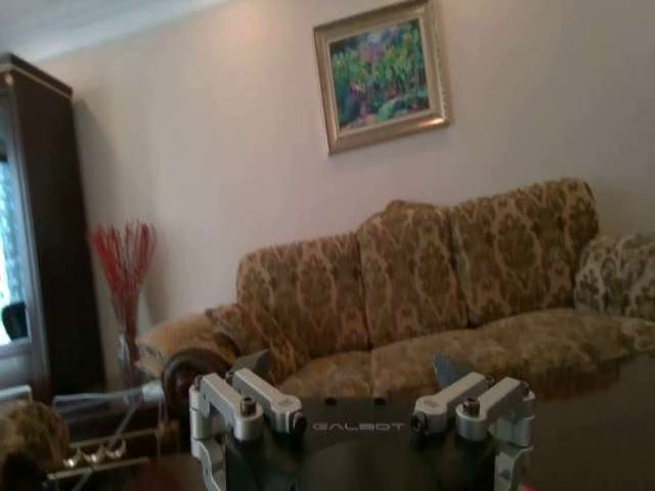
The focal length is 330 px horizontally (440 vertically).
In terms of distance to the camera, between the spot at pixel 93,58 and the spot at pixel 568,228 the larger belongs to the spot at pixel 93,58.
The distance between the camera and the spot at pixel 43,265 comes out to 2.00 m.
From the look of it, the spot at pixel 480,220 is 1.80 m from the camera.
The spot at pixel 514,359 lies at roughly 1.18 m from the camera.
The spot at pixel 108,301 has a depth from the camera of 2.38 m.
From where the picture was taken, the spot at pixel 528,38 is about 2.08 m away.
